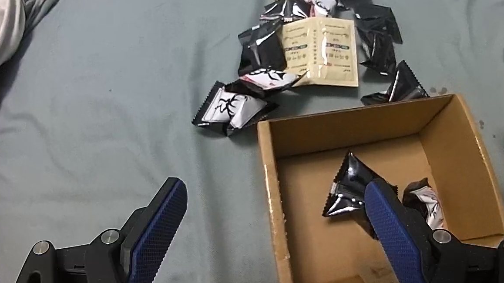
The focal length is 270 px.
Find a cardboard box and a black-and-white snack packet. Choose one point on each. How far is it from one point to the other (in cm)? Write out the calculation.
Cardboard box: pixel (431, 138), depth: about 23.4 cm
Black-and-white snack packet: pixel (225, 112), depth: about 24.5 cm
Gap across the image: about 20.1 cm
Depth gap = 24.5 - 23.4 = 1.1 cm
Distance = sqrt(gap across the image^2 + depth gap^2) = sqrt(20.1^2 + 1.1^2) = 20.1 cm
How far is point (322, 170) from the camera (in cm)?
24.0
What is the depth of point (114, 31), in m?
0.353
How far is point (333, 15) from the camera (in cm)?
32.3
